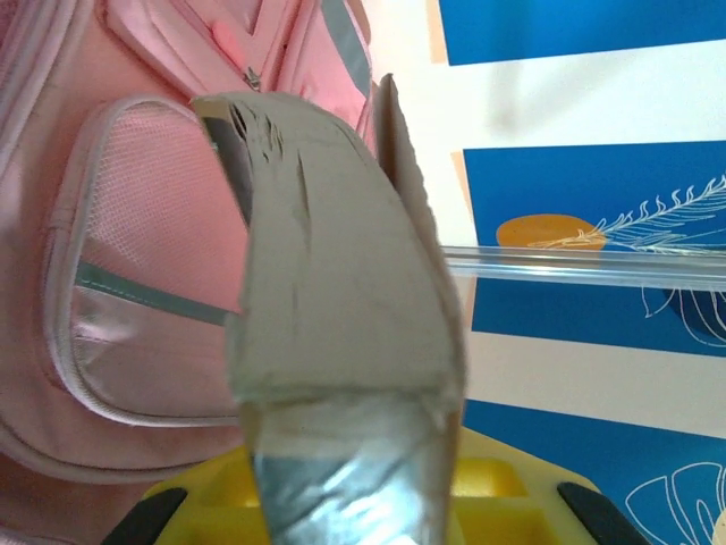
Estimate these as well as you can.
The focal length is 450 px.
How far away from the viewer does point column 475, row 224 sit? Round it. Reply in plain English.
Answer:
The camera depth at point column 475, row 224 is 69 cm.
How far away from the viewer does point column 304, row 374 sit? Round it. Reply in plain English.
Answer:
The camera depth at point column 304, row 374 is 5 cm.
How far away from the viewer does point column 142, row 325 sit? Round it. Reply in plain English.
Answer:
The camera depth at point column 142, row 325 is 19 cm.
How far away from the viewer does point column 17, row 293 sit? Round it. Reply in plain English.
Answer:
The camera depth at point column 17, row 293 is 17 cm.
